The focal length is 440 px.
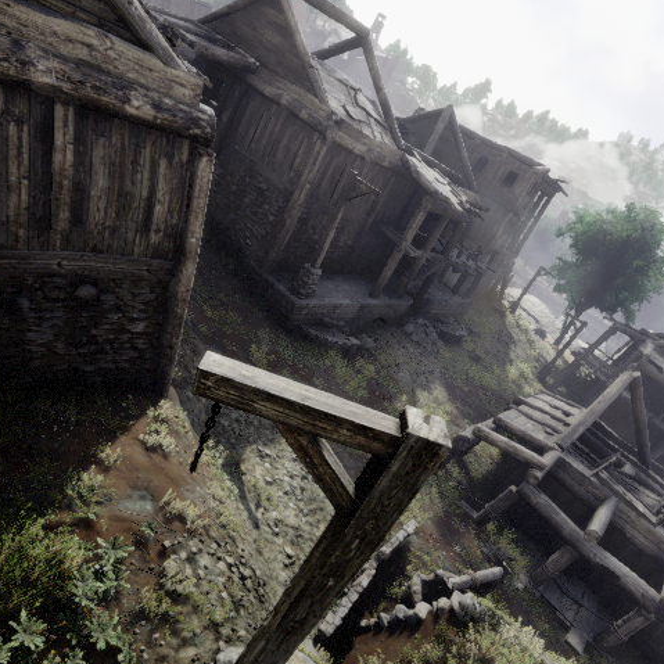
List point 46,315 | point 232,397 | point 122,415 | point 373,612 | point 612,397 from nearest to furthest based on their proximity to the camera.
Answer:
point 232,397, point 46,315, point 122,415, point 373,612, point 612,397

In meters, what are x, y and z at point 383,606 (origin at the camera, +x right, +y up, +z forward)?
(1.21, -6.46, 9.80)

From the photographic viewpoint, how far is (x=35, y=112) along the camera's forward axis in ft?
18.9

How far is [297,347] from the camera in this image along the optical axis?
53.9 ft

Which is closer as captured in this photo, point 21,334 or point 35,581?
point 35,581

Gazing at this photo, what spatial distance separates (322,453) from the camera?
2.68 metres

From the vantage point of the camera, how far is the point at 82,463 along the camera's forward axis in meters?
6.82

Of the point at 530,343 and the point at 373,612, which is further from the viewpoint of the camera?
the point at 530,343

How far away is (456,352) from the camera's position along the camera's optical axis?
2529cm

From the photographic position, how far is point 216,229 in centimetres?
1900

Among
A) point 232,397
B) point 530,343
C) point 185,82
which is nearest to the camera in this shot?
point 232,397

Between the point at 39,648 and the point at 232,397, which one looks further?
the point at 39,648

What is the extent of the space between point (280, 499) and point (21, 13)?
973 centimetres

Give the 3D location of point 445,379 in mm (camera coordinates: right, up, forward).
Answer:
(5768, -2468, 22185)

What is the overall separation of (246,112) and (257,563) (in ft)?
53.8

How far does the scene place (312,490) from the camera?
1166cm

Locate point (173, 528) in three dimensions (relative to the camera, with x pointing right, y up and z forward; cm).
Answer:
(-245, -308, 668)

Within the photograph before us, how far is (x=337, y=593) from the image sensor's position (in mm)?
3199

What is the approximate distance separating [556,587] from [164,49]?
55.1 feet

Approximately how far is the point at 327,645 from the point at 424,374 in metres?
14.4

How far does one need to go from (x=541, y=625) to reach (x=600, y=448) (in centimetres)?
923

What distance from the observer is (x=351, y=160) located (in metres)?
17.8

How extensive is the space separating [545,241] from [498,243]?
5385 centimetres
